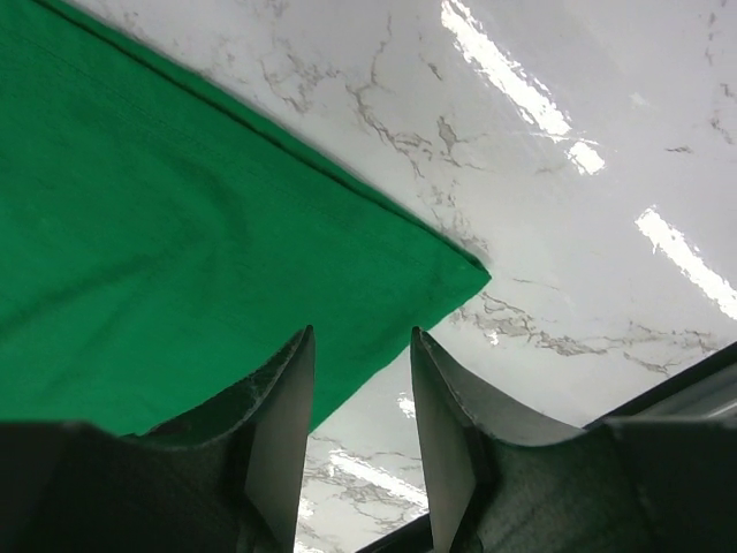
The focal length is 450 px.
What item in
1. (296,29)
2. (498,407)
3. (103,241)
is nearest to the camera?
(498,407)

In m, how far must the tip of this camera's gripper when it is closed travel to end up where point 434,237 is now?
0.06

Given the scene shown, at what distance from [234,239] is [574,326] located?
15.7cm

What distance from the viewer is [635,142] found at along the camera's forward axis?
0.520ft

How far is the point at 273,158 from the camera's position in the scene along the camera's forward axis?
167 mm

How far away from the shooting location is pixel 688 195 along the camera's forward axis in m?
0.17

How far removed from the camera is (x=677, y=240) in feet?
0.59

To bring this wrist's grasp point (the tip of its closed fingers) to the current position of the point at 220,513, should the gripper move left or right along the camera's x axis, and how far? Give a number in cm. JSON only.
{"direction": "left", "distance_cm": 1.7}

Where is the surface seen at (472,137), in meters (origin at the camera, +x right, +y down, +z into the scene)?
(0.038, -0.050, 0.160)

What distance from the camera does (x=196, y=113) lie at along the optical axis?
158 mm

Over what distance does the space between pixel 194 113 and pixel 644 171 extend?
0.539 feet

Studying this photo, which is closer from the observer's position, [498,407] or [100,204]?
[498,407]

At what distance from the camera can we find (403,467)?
0.28 m

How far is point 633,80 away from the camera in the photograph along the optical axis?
0.15m

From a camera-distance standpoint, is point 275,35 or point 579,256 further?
point 579,256

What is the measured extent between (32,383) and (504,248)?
252mm

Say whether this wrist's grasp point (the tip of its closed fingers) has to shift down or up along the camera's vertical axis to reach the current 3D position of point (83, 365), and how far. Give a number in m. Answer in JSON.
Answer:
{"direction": "down", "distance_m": 0.025}

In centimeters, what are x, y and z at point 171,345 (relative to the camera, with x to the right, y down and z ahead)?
(-9.6, 3.3, 22.1)

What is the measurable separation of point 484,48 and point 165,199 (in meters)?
0.13

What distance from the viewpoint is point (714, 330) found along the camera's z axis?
8.08 inches

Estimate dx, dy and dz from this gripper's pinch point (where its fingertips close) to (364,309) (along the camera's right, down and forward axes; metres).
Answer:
(0.001, -0.006, 0.056)

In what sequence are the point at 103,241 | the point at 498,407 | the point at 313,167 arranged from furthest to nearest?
the point at 103,241 → the point at 313,167 → the point at 498,407

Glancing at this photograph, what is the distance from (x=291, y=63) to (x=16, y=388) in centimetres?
23.2

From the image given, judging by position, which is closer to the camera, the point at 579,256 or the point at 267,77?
the point at 267,77

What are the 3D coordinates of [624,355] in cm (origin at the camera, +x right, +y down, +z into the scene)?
(12.5, 3.8, 21.6)

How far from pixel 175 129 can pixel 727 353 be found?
26.5 cm

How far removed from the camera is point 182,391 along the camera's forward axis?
0.24 m
